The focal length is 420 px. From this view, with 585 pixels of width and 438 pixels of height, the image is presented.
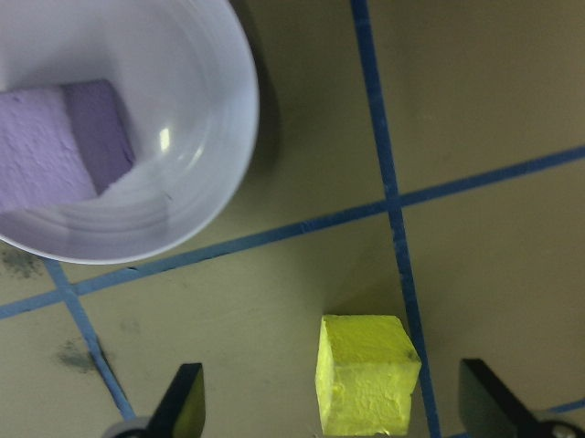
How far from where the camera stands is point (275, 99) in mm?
269

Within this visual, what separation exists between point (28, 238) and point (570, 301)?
0.399m

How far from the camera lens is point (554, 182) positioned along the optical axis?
0.994 feet

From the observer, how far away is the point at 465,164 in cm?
29.3

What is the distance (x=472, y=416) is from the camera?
12.6cm

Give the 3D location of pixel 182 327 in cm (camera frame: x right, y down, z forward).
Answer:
(-8.7, 8.3, 31.8)

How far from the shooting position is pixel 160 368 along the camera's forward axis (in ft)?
1.077

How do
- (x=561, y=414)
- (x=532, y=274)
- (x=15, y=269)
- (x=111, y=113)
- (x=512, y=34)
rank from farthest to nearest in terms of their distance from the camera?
(x=561, y=414) → (x=532, y=274) → (x=15, y=269) → (x=512, y=34) → (x=111, y=113)

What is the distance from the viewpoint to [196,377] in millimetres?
133

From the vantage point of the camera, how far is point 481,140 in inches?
11.36

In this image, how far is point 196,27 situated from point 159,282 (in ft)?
0.567

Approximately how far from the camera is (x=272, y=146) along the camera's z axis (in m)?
0.278

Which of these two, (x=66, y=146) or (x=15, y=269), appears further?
(x=15, y=269)

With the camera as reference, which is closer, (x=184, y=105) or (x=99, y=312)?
(x=184, y=105)

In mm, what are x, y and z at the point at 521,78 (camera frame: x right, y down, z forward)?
(147, -91, 276)

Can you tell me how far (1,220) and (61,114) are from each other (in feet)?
0.348

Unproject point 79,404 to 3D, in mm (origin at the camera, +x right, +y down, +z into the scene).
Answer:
(-173, 150, 333)

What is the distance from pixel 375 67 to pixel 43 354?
0.315 metres

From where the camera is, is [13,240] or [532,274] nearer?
[13,240]

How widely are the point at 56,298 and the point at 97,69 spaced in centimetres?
16.4

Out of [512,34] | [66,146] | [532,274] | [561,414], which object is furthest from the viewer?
[561,414]

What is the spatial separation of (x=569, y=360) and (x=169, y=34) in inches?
15.74

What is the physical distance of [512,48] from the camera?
0.885ft
